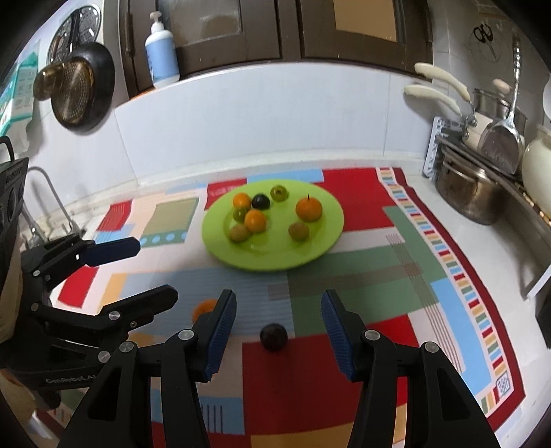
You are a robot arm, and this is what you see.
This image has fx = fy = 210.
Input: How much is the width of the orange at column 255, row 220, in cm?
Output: 3.2 centimeters.
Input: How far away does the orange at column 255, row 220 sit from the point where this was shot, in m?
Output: 0.305 meters.
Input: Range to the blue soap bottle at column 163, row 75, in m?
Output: 0.280 meters.
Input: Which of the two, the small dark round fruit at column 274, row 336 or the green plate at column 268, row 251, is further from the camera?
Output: The green plate.
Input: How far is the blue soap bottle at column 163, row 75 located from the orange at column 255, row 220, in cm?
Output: 35.3 centimeters.
